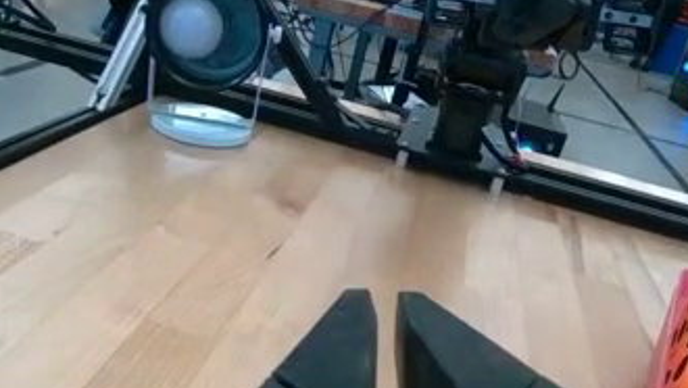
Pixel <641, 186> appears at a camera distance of 82.1 cm.
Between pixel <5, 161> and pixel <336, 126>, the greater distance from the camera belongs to pixel <336, 126>.
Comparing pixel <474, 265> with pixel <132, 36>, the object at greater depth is pixel <132, 36>.
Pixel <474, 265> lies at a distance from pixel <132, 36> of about 42.5 cm.
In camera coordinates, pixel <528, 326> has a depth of 49.1 cm.
